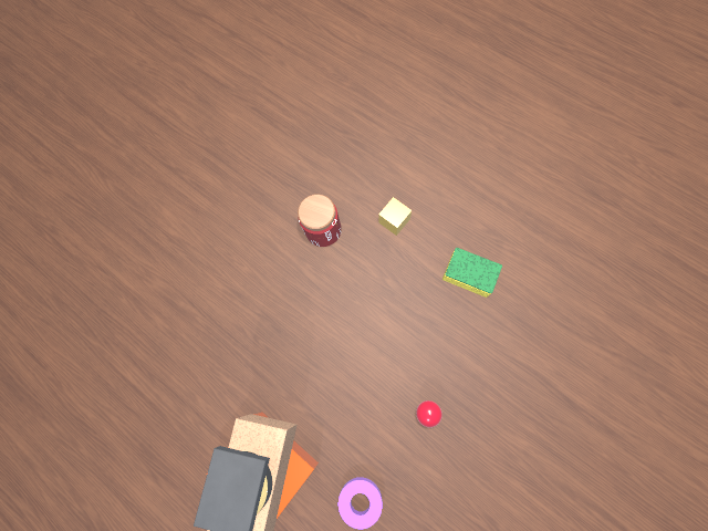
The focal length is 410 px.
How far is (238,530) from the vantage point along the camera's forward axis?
51.3 cm

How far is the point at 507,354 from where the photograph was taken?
0.728 meters

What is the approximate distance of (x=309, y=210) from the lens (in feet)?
2.353

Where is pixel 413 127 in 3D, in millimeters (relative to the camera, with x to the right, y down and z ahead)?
(125, -290, 861)

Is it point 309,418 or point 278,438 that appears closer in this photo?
point 278,438

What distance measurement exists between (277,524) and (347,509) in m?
0.125

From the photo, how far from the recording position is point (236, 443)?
595 millimetres

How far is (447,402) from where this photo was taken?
0.714m

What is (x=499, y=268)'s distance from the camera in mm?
730

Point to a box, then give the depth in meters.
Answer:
[231,490], 0.526 meters

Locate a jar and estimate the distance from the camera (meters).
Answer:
[320, 220], 0.711 meters

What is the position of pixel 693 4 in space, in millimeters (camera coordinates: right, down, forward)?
(744, -572, 898)

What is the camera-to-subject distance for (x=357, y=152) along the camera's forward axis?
2.802ft

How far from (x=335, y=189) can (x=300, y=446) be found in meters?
0.488

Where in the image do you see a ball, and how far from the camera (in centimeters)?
[428, 414], 67.0 centimeters

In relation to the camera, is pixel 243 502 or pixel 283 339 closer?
pixel 243 502

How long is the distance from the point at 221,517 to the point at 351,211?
0.546 meters

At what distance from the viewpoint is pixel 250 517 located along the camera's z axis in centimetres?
51.6

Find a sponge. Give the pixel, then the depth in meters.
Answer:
(472, 272), 0.731 meters

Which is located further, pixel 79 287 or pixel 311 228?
pixel 79 287

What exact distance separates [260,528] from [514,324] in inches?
20.57
